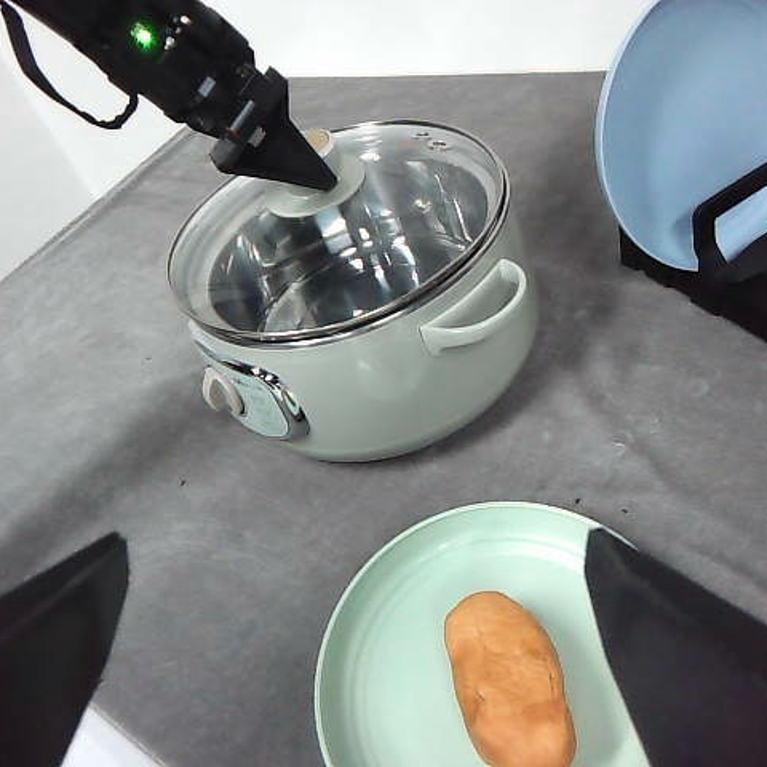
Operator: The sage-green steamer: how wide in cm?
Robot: 21.7 cm.
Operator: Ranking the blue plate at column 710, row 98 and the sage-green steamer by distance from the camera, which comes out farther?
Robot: The blue plate.
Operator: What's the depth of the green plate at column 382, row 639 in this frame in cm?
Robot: 42.0 cm.
